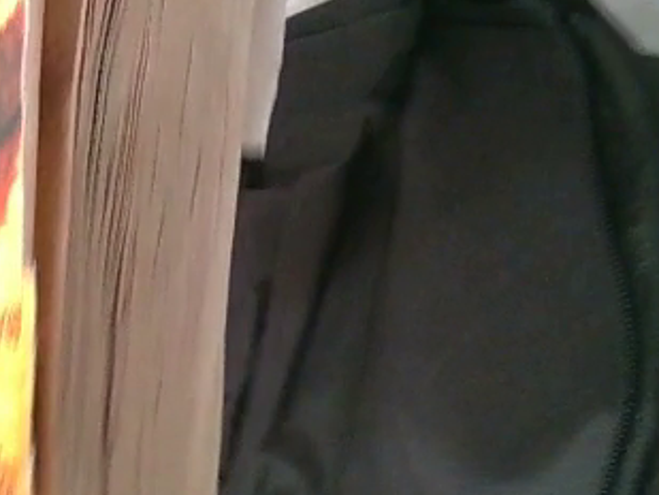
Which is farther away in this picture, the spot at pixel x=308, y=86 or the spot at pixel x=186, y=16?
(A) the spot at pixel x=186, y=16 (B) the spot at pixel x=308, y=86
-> B
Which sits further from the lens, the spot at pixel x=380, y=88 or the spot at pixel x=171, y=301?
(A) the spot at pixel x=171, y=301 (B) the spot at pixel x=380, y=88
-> B
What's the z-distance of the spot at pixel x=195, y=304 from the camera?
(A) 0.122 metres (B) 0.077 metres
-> A
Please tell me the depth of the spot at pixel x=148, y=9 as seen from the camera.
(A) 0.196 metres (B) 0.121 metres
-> B
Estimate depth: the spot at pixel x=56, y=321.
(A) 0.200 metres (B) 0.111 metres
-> B
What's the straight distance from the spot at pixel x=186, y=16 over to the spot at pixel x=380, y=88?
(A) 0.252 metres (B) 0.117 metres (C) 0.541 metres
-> A
